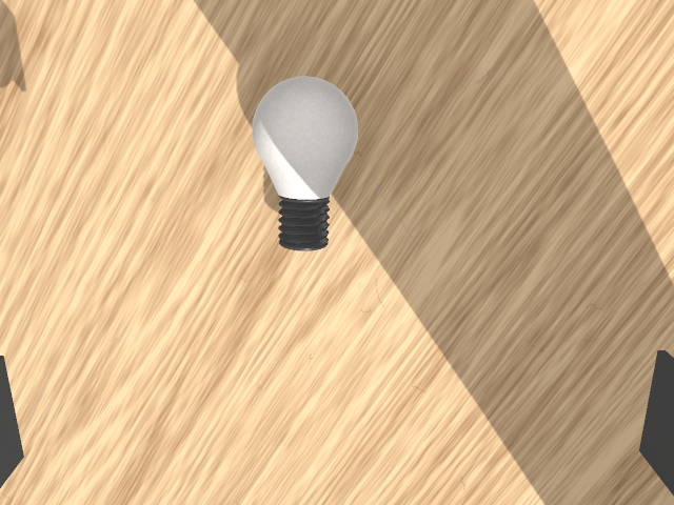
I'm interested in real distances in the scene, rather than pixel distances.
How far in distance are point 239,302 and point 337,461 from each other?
0.211ft

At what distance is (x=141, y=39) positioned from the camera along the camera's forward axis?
0.164 m

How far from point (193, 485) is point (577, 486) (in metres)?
0.130

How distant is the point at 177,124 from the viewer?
170mm

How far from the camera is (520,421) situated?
7.76 inches

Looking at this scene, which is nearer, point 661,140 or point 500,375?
point 661,140

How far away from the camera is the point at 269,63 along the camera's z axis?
16.5 cm

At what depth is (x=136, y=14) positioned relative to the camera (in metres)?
0.162

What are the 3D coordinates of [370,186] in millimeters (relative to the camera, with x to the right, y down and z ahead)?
(10, -19, 175)

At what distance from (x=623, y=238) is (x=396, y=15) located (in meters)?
0.092

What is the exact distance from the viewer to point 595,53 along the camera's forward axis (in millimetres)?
163

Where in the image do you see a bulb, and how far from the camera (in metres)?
[304, 154], 0.146 metres

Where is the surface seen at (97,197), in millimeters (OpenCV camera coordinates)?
(-70, -16, 177)

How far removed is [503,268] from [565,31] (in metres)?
0.068

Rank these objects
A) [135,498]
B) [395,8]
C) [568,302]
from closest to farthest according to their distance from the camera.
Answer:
[395,8]
[568,302]
[135,498]

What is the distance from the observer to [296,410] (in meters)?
0.197

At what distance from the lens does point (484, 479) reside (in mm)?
204
